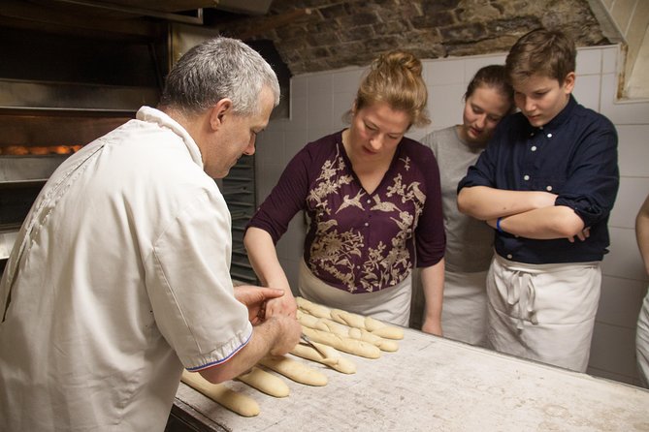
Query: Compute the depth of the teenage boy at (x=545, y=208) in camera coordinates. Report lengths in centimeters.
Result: 197.8
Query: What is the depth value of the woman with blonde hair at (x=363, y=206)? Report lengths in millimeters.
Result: 2067
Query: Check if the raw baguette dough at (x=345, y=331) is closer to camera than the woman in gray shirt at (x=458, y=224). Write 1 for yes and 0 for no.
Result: 1
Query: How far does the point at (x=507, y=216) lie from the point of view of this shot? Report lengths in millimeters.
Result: 2085
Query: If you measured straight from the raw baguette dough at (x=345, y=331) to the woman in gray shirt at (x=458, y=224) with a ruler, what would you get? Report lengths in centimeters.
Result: 75.4
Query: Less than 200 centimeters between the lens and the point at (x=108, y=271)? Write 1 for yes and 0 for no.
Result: 1
